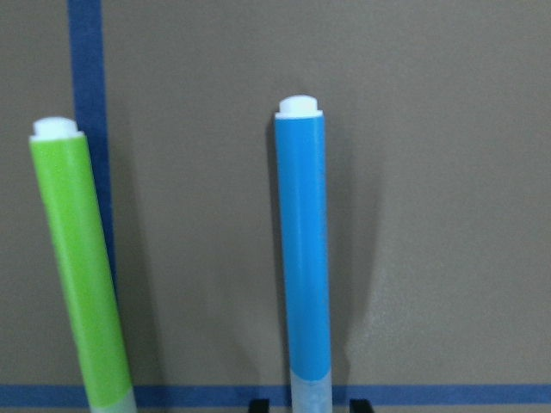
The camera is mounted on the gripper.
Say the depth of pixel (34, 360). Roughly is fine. roughly 6 in
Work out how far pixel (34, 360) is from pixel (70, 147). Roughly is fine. roughly 3 in
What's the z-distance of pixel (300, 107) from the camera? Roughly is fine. roughly 5 in
